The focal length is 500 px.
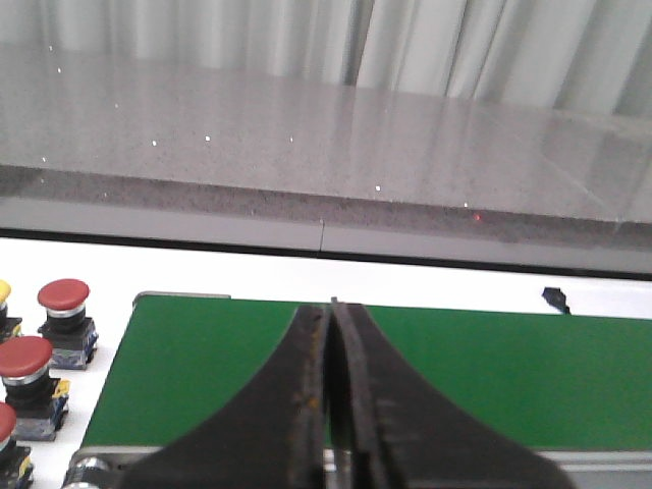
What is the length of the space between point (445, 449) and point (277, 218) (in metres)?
0.557

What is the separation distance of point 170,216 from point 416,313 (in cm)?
32.0

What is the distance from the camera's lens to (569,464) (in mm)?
345

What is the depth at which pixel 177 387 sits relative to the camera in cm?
34.6

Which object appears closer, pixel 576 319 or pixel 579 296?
pixel 576 319

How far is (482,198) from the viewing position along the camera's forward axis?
0.649 metres

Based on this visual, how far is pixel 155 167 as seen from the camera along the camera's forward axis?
59.5 centimetres

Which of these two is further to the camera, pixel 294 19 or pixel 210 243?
pixel 294 19

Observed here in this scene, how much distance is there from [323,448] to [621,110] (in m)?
1.445

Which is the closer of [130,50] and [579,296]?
[579,296]

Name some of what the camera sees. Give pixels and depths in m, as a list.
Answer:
- white table [101, 274]: 0.556 m
- yellow button [3, 291]: 0.399 m

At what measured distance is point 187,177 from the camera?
23.00 inches

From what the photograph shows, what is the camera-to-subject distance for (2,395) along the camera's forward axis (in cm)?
39.9

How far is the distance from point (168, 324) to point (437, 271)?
1.229 feet

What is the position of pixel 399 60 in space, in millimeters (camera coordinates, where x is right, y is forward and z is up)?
(169, 1162, 374)

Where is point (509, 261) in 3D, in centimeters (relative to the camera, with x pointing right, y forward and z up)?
(24.7, 67.7, -5.3)

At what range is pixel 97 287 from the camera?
21.08 inches

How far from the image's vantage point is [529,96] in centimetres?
122.8
